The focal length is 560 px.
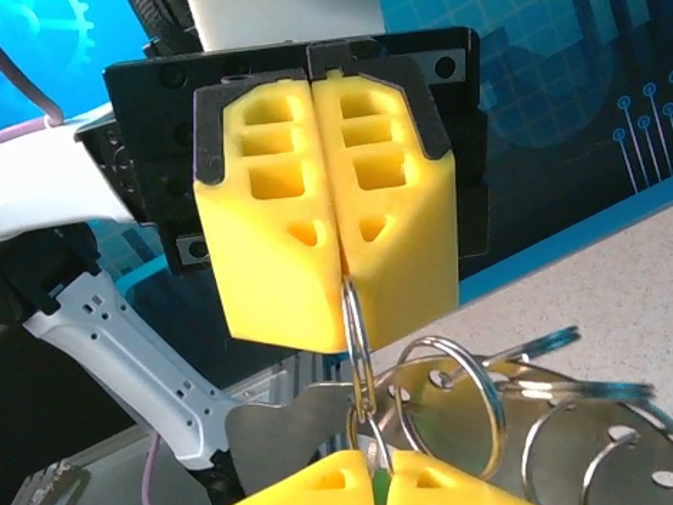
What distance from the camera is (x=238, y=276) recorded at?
0.347ft

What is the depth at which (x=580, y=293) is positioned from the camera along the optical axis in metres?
0.663

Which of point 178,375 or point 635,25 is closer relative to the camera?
point 178,375

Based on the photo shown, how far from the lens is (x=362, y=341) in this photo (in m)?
0.090

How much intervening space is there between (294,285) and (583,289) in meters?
0.650

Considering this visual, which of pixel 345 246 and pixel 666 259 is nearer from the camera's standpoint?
pixel 345 246

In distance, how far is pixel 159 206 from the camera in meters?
0.163

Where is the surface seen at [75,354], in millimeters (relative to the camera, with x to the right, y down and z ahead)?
(-213, 84, 468)

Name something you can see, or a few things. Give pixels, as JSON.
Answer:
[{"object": "keyring", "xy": [361, 341]}, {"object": "flat silvery metal tag", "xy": [289, 432]}]

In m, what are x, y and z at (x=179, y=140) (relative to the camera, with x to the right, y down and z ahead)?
(-0.041, -0.030, 0.153)

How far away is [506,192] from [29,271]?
1.952ft

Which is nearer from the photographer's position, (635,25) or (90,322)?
(90,322)

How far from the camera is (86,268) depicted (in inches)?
18.77

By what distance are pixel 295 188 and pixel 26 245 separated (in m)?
0.402

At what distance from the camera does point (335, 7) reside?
0.154 m

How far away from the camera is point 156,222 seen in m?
0.166

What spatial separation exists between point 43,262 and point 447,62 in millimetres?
392

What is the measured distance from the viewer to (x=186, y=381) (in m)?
0.505
